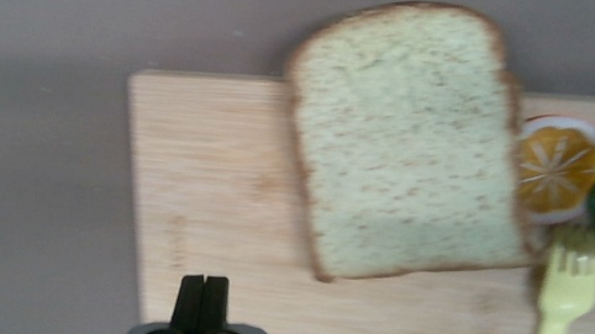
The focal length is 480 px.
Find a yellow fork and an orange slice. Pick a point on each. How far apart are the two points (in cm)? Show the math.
Yellow fork: at (559, 322), depth: about 25.9 cm
Orange slice: at (557, 169), depth: about 24.0 cm
Difference across the image: about 8.7 cm
Depth difference = 25.9 - 24.0 = 1.9 cm
Straight-line distance = sqrt(difference across the image^2 + depth difference^2) = sqrt(8.7^2 + 1.9^2) = 8.9 cm
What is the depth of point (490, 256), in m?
0.252
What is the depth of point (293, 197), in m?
0.278
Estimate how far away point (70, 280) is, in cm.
34.7
